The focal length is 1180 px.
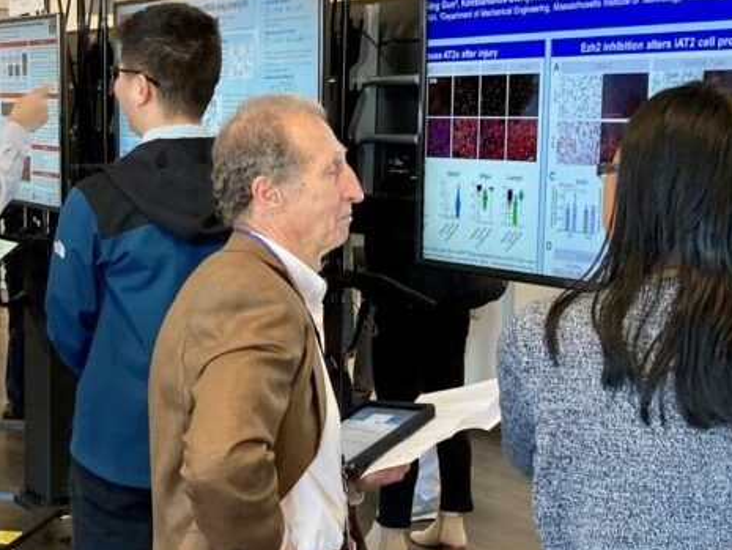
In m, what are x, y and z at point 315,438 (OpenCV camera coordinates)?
(-0.06, 0.21, 1.51)

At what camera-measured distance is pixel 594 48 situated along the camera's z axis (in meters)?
2.15

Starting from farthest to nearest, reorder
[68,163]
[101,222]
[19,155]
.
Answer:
[68,163] > [19,155] > [101,222]

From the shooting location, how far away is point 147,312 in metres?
1.97

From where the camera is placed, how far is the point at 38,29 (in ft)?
13.1

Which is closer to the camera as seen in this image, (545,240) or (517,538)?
(545,240)

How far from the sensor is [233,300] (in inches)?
56.8

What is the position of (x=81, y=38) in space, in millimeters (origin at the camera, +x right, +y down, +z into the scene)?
(-995, -824, 4149)

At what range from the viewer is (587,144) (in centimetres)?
218

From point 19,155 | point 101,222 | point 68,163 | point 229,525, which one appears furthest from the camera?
point 68,163

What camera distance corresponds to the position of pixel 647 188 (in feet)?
4.17

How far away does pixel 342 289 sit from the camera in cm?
293

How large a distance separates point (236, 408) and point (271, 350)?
9 cm

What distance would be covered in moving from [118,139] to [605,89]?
2.12 m

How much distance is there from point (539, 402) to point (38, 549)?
3037 millimetres

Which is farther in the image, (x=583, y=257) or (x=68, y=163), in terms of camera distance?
(x=68, y=163)

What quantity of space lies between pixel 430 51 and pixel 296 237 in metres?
1.04

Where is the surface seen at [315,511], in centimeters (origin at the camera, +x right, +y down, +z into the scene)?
(-7, 31, 153)

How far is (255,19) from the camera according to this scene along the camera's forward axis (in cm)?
303

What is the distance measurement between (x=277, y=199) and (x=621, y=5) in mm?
850

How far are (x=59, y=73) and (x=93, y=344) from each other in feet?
6.74

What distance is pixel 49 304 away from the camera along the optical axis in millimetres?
2072
